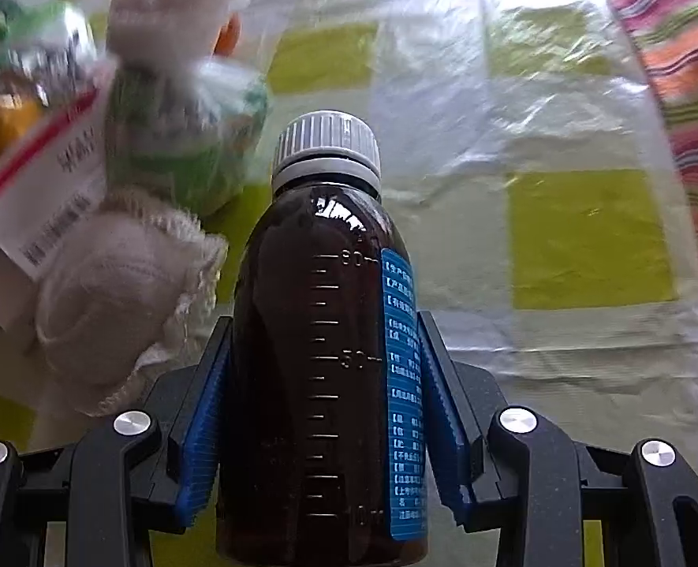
**Tell me the distance between the camera and point (19, 381).**
Approximately 16.6 cm

**For this image, determine the depth of point (55, 550).**
Approximately 12.3 cm

**Is it point (290, 39) or point (54, 266) that's farther from the camera?**
Point (290, 39)

**Find the depth of point (271, 383).**
Approximately 9.0 cm

